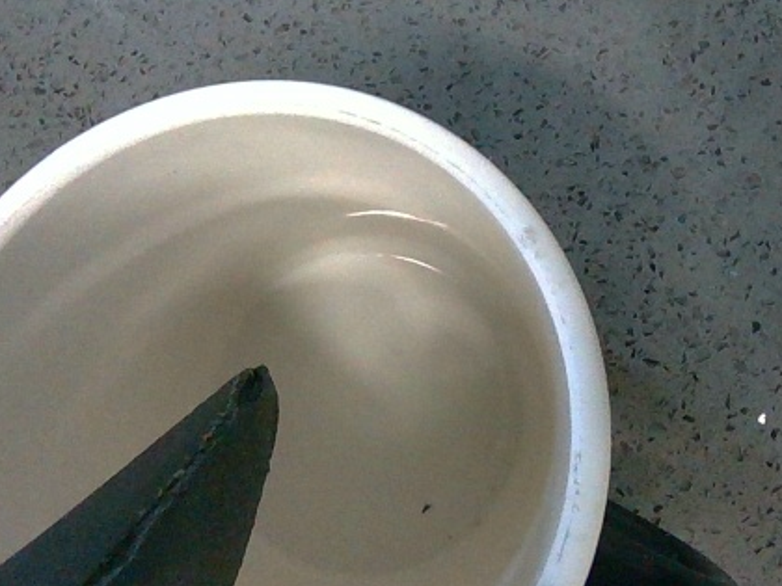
How far to the side of the end effector does the cup located at x=183, y=233 lie? left by 0.063 m
How far is it, along the gripper's heading, from the fingertips to the cup located at x=183, y=233? 0.036 m
